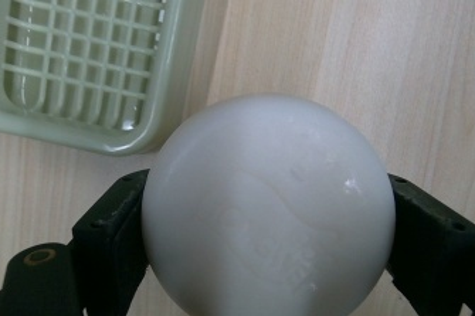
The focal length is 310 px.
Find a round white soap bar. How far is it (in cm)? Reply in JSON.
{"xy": [268, 210], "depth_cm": 6.9}
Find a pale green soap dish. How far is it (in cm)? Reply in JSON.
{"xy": [77, 64], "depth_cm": 13.5}
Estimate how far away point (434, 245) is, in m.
0.068
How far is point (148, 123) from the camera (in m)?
0.122
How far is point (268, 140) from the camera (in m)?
0.068
